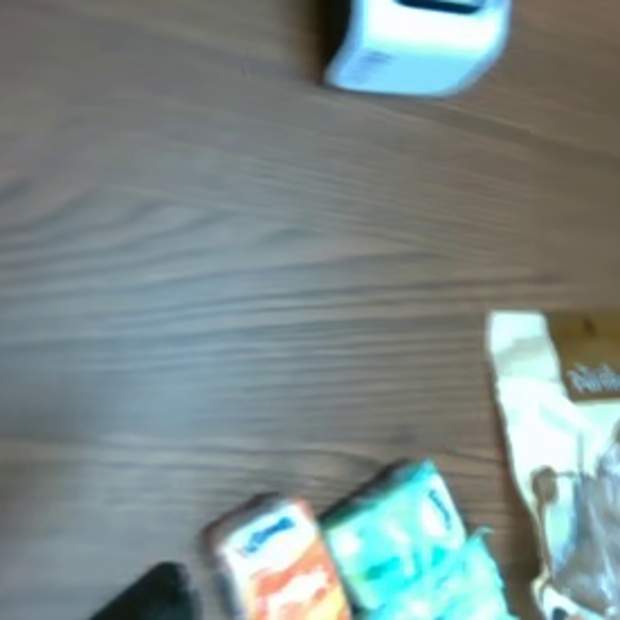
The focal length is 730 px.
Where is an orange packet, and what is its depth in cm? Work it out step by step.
Location: (268, 546)
Endpoints: (230, 598), (328, 558)
Apparent size = √((328 − 230)² + (598 − 558)²) = 106 px
True size ≈ 5.2 cm
Distance from the camera = focal length × true size ÷ apparent size = 730 × 5.2 ÷ 106 = 35.8 cm
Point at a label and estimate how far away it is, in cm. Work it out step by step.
Location: (594, 342)
Endpoints: (587, 313), (602, 399)
Apparent size = √((602 − 587)² + (399 − 313)²) = 87 px
True size ≈ 6.2 cm
Distance from the camera = focal length × true size ÷ apparent size = 730 × 6.2 ÷ 87 = 52.0 cm
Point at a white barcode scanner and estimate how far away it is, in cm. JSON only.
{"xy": [427, 1], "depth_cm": 38.5}
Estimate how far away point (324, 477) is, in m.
0.412
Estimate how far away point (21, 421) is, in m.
0.340
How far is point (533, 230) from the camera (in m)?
0.496
